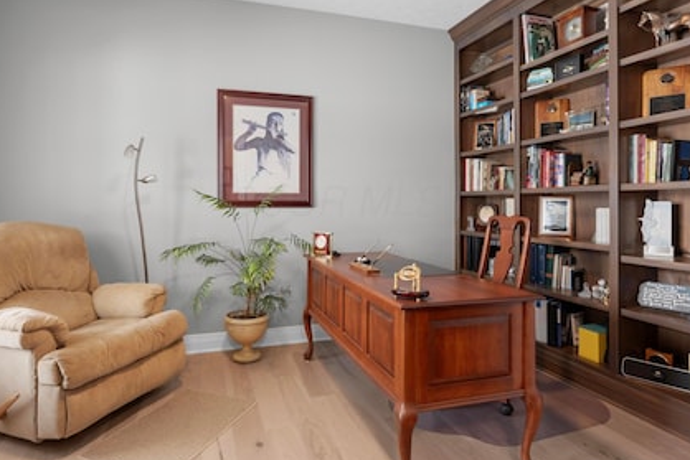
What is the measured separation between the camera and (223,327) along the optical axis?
3437 millimetres

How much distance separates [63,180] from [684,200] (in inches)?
154

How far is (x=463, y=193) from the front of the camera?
12.8ft

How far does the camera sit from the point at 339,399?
2.62m

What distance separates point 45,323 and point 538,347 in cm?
300

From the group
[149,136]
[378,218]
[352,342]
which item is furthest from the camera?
[378,218]

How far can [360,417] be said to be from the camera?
241cm

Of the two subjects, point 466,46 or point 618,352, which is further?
point 466,46

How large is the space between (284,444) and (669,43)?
2.80m

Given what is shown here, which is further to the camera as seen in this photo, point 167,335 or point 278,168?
point 278,168

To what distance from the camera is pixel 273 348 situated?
347 centimetres

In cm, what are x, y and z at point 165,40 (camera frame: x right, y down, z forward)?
(-134, -142, 315)

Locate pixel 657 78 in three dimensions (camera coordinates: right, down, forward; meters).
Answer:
(1.74, -0.85, 2.44)

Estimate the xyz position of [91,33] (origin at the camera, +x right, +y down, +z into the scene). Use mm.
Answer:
(-1808, -1404, 2993)

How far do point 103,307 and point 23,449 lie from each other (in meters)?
0.84

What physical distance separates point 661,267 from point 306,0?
9.70 ft

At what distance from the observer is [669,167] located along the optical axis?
93.4 inches

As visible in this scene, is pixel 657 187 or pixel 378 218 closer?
pixel 657 187

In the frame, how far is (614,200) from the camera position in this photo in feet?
8.38

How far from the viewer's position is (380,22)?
3.70 m

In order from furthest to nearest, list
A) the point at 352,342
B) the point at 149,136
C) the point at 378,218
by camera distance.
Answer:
1. the point at 378,218
2. the point at 149,136
3. the point at 352,342

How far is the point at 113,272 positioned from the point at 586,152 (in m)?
3.46

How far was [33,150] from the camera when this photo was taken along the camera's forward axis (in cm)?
295
